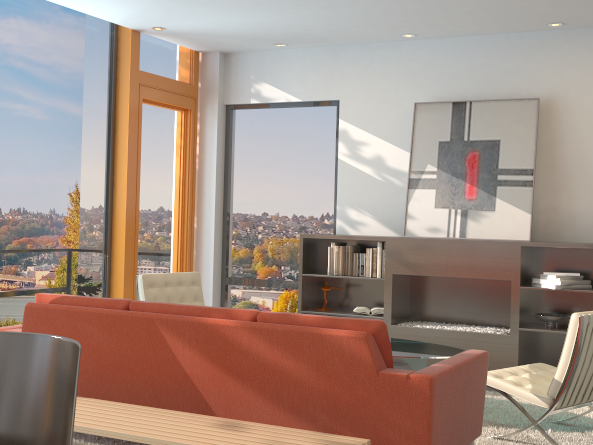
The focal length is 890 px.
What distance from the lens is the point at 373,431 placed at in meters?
4.02

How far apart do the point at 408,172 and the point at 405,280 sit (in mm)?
1112

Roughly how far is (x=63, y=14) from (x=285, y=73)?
2.53m

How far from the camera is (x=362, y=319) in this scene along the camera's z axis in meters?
4.07

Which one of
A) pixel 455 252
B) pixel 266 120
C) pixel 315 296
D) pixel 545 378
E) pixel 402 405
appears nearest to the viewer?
pixel 402 405

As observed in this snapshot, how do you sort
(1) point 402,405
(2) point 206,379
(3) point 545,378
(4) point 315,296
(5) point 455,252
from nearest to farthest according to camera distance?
(1) point 402,405, (2) point 206,379, (3) point 545,378, (5) point 455,252, (4) point 315,296

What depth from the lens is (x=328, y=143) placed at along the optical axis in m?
9.44

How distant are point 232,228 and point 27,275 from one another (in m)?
2.74

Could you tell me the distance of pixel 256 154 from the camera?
32.2 ft

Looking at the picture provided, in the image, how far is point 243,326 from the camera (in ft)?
13.9

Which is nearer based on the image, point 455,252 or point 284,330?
point 284,330

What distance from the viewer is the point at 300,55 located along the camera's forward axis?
951cm

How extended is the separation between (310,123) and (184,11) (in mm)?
2144

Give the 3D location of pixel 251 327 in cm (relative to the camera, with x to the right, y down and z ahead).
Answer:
(-21, 50, 420)

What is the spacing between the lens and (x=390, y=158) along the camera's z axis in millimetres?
9051

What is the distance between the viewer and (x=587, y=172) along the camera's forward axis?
8212 millimetres

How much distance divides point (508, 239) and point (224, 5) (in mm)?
3311

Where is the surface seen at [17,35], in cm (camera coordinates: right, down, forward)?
(-242, -162, 760)

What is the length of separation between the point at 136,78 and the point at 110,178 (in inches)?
40.8

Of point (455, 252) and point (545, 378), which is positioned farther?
point (455, 252)

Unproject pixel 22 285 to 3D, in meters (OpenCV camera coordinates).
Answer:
(-2.41, 0.55, 7.74)

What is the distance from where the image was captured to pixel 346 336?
3.99 m

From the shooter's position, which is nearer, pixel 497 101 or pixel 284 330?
pixel 284 330
